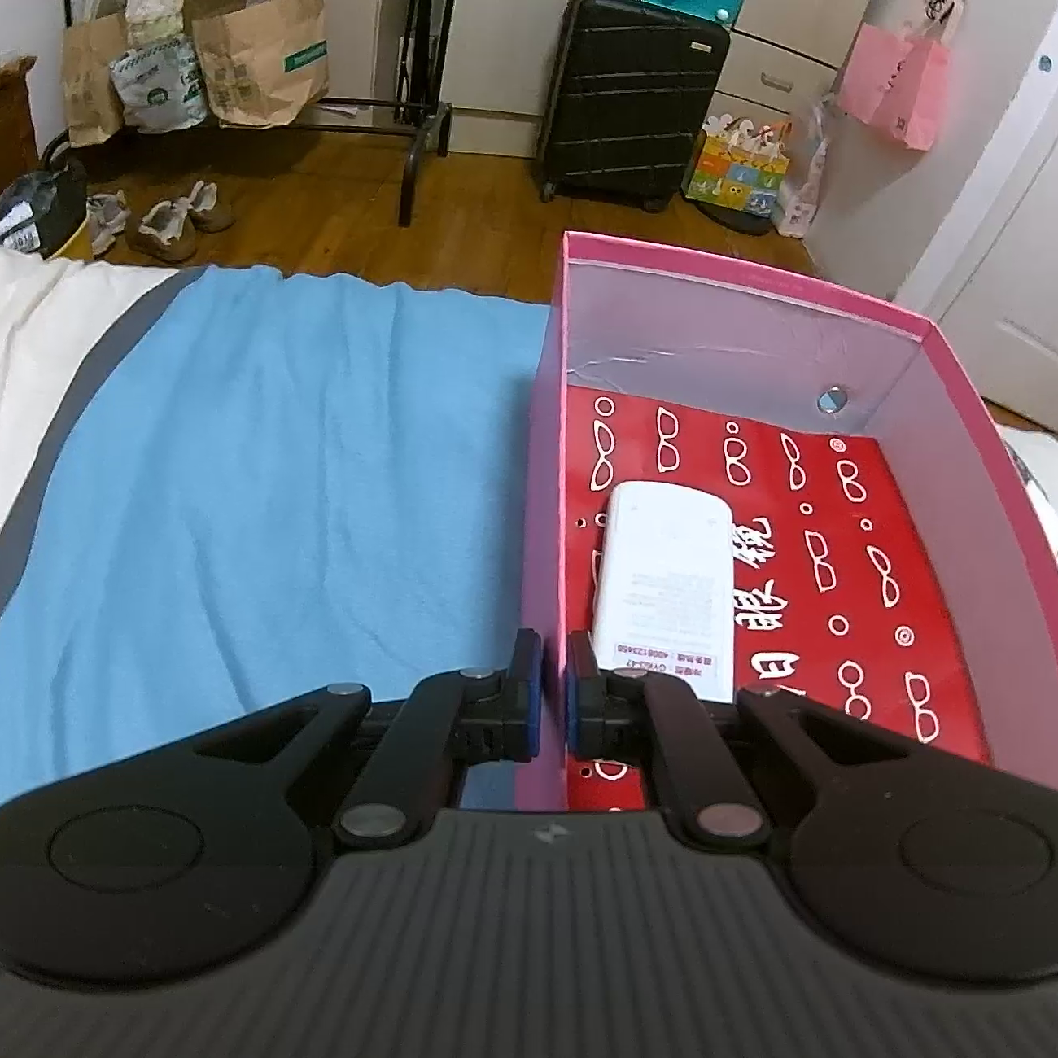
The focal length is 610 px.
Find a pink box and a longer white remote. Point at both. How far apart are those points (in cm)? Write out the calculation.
Pink box: pixel (727, 336), depth ≈ 29.2 cm
Longer white remote: pixel (663, 604), depth ≈ 21.8 cm
Offset across the image ≈ 13.1 cm
Depth offset = 29.2 − 21.8 = 7.4 cm
Distance = √(offset across the image² + depth offset²) = √(13.1² + 7.4²) = 15.0 cm
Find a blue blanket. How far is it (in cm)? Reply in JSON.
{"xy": [284, 501], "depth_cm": 26.5}
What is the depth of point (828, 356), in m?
0.293
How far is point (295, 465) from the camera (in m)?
0.278
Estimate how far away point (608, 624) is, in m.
0.212
